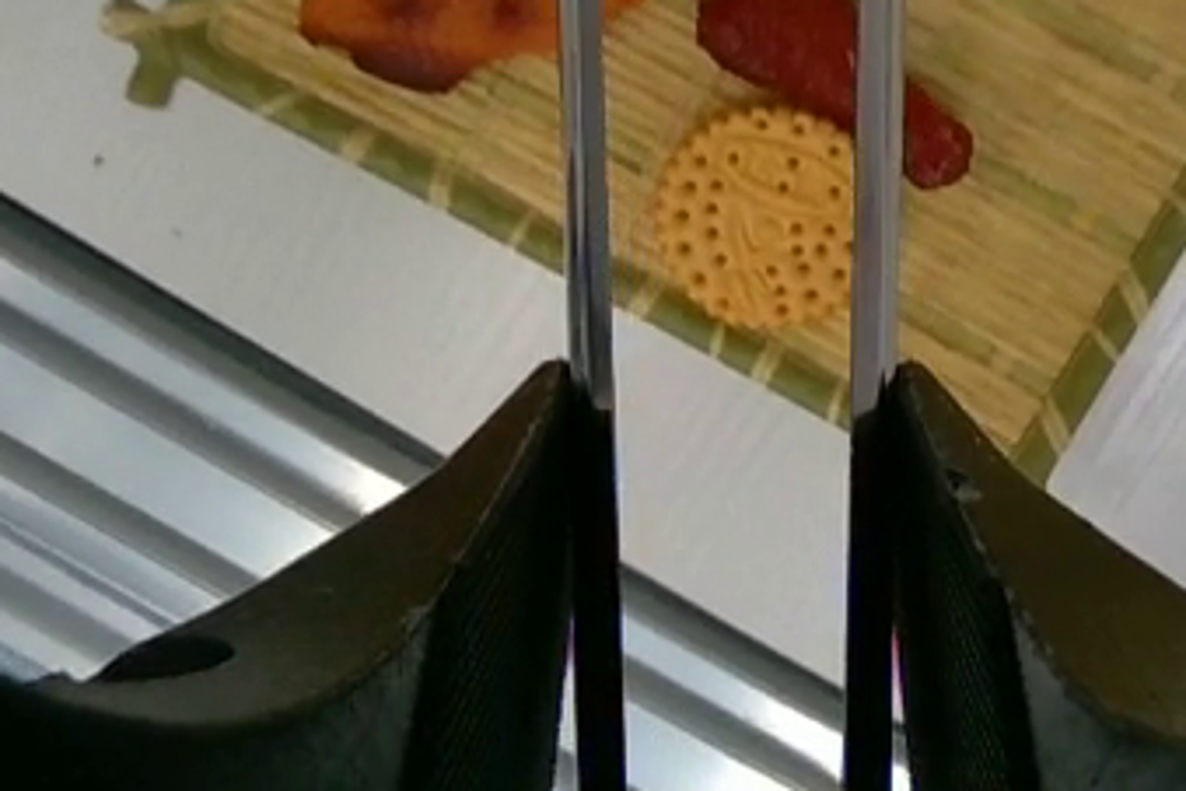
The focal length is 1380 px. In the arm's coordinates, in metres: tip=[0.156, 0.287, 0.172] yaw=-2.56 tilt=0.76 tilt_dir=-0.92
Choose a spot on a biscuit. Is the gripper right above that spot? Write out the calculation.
Biscuit: pixel (753, 194)
Spot straight below the gripper: (784, 217)
Error right in the image ≈ -0.005 m
Error up in the image ≈ 0.005 m
Image right, in the arm's axes = (cos(yaw), sin(yaw)) = (cos(-2.56), sin(-2.56)) = (-0.836, -0.549)
Image up, in the arm's axes = (-sin(yaw), cos(yaw)) = (0.549, -0.836)
Move = error right × image right + error up × image up = -0.005 × (-0.836, -0.549) + 0.005 × (0.549, -0.836) = (0.007, -0.001) m
New position = tip + move = (0.156, 0.287) + (0.007, -0.001) = (0.163, 0.286) m
Length of the move = √(0.007² + (-0.001)²) = 0.007 m
Lined up (within 0.02 m)? 0.007 < 0.02, so yes
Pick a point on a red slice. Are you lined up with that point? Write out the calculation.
Red slice: pixel (778, 29)
Spot straight below the gripper: (784, 217)
Error right in the image ≈ -0.001 m
Error up in the image ≈ 0.039 m
Image right, in the arm's axes = (cos(yaw), sin(yaw)) = (cos(-2.56), sin(-2.56)) = (-0.836, -0.549)
Image up, in the arm's axes = (-sin(yaw), cos(yaw)) = (0.549, -0.836)
Move = error right × image right + error up × image up = -0.001 × (-0.836, -0.549) + 0.039 × (0.549, -0.836) = (0.022, -0.032) m
New position = tip + move = (0.156, 0.287) + (0.022, -0.032) = (0.178, 0.255) m
Length of the move = √(0.022² + (-0.032)²) = 0.039 m
Lined up (within 0.02 m)? 0.039 ≥ 0.02, so no
